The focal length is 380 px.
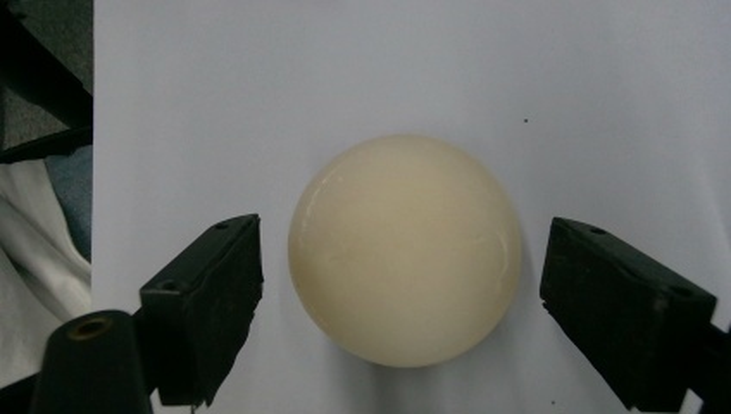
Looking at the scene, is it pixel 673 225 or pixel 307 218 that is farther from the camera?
pixel 673 225

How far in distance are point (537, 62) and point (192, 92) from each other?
139mm

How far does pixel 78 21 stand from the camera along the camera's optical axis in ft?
3.231

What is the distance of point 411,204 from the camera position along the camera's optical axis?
0.099m

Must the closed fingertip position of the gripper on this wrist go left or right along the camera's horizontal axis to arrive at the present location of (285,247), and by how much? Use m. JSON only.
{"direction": "left", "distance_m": 0.038}

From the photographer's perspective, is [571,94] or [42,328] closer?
[571,94]

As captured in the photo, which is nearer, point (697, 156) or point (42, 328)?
point (697, 156)

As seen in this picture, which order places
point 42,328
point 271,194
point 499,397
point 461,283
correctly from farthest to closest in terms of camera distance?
1. point 42,328
2. point 271,194
3. point 499,397
4. point 461,283

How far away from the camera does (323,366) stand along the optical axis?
0.130 metres

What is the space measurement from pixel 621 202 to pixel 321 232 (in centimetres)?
10.6

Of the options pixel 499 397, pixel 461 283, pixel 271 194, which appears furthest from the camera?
pixel 271 194

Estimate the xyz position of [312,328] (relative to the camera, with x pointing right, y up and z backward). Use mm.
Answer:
(-18, -43, -132)

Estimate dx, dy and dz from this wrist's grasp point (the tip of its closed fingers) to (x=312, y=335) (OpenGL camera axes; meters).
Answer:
(-0.027, -0.039, -0.020)

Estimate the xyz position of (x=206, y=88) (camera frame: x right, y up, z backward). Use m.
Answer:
(-0.066, 0.049, -0.155)

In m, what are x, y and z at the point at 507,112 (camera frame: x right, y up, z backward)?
(0.054, 0.035, -0.140)

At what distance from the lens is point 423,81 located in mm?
146

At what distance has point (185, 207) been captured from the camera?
14.6cm

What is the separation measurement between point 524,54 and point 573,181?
0.173 feet

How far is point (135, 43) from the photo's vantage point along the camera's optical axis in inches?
6.39

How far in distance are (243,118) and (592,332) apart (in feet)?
0.444

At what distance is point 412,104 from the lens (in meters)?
0.145

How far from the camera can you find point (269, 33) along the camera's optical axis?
15.7 cm

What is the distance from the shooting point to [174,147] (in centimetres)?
15.1

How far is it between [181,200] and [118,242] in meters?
0.029

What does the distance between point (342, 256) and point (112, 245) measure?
0.103m

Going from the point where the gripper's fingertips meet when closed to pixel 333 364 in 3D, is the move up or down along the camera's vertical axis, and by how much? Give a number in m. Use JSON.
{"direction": "down", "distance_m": 0.048}

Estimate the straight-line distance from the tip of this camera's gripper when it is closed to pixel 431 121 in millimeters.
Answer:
52
